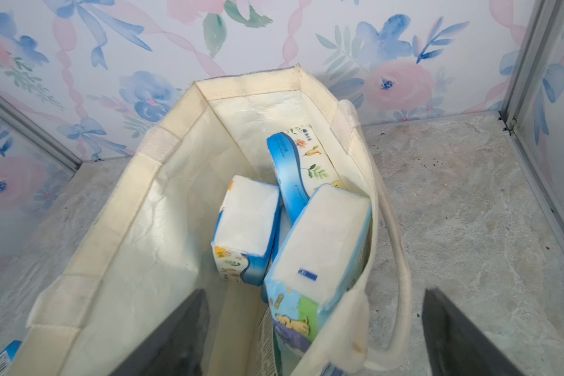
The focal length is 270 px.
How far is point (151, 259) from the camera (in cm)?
26.8
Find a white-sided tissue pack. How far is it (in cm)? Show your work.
Pixel: (247, 221)
Edges: (217, 223), (273, 237)
Apparent size = sqrt((273 - 217)^2 + (237 - 223)^2) = 58 px
Real size ≈ 6.9 cm
Depth = focal length * real size / apparent size = 270 * 6.9 / 58 = 32.1 cm
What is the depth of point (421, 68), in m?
0.554
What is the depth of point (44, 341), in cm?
19.7
